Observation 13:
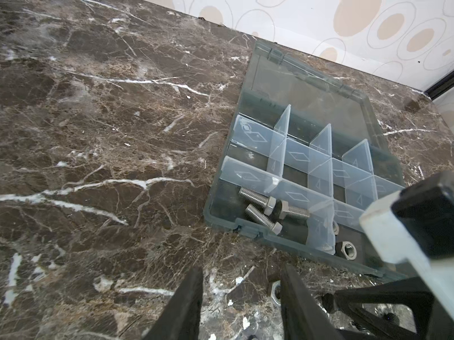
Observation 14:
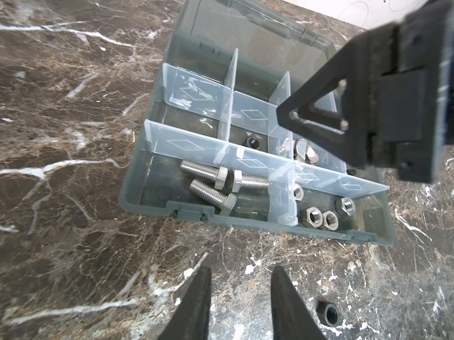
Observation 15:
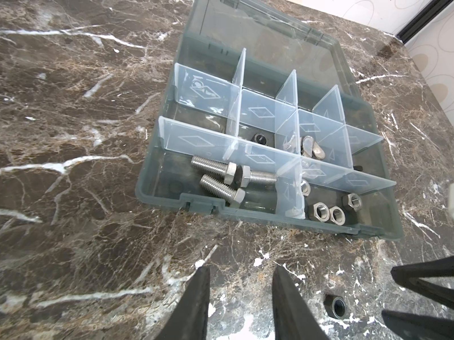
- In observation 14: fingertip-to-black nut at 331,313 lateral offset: 10.3 cm right
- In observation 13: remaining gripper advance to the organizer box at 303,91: 38.5 cm
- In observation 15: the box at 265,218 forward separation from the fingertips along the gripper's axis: 8.1 cm
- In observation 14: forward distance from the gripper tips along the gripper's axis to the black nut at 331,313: 6.2 cm
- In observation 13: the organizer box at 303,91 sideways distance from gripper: 14.3 cm right
